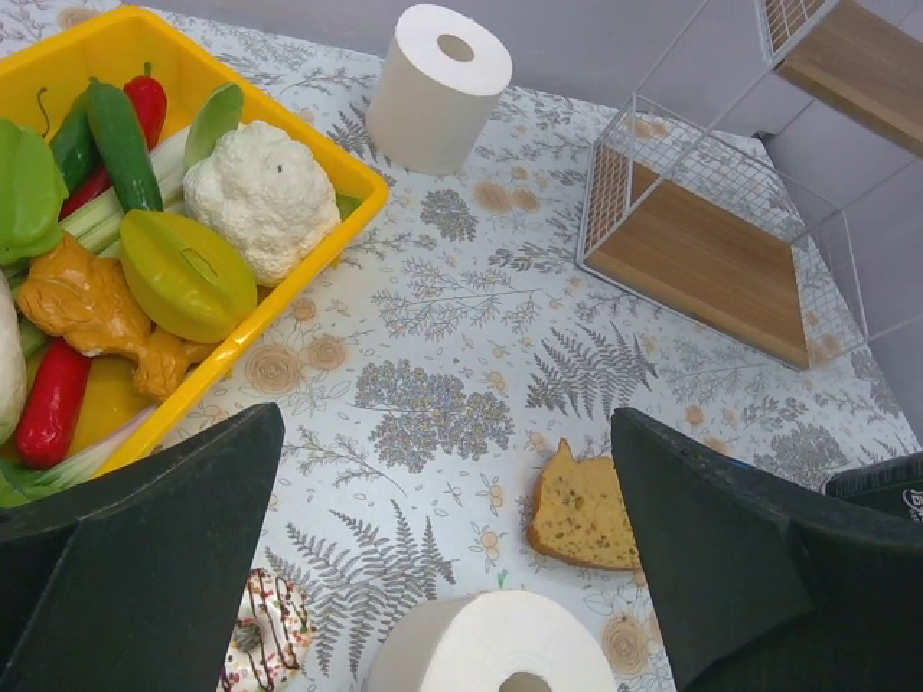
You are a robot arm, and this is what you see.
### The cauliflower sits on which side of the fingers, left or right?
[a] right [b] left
b

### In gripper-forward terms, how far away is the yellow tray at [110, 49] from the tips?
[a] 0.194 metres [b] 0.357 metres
b

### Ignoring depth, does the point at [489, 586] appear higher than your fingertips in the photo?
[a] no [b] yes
a

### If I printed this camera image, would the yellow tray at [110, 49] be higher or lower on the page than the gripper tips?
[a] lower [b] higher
b

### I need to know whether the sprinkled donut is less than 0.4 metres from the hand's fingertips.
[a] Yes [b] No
a

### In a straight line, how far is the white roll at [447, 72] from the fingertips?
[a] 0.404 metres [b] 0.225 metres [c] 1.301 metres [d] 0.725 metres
a

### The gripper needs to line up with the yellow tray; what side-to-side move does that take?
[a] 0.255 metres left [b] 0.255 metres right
a

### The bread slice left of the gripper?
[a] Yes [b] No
b

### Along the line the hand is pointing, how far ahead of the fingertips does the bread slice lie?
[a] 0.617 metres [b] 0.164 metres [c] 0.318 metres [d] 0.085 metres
d

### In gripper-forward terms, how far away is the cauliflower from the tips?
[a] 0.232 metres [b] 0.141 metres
a

